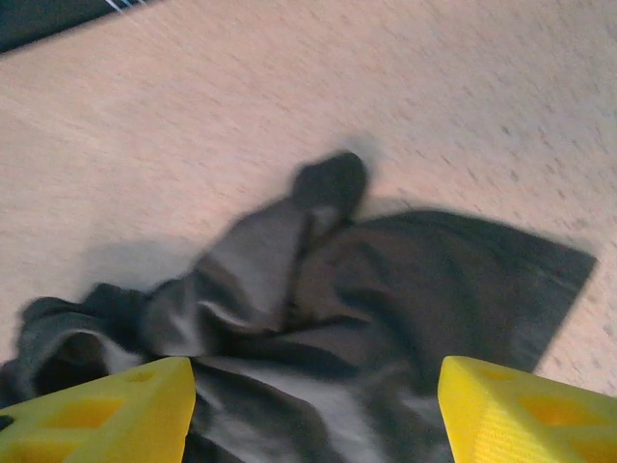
**Pixel <492, 105>: more than 140 mm from the lens or not?
a. Yes
b. No**
a

**Camera-to-pixel <155, 327> range?
a. 254 mm
b. 151 mm**
a

**What is the true 3D distance from pixel <37, 57> to pixel <155, 327>?
a. 2167 mm
b. 4666 mm
c. 467 mm
d. 1006 mm**
c

**Need to know the nearer one: pixel <371, 401> or pixel <37, 57>.
a. pixel <37, 57>
b. pixel <371, 401>**
b

**Out of pixel <352, 307> and pixel <434, 124>, which one is the farther away?
a. pixel <434, 124>
b. pixel <352, 307>**
a

**Now find how far pixel <492, 105> is from pixel <230, 347>.
a. 526 mm
b. 1135 mm
c. 2445 mm
d. 244 mm**
d

**What distance separates pixel <371, 401> from pixel <434, 124>?
a. 375 mm
b. 96 mm
c. 190 mm**
c

**Give me the range from the camera to pixel <230, 347>.
a. 260 mm
b. 172 mm**
a

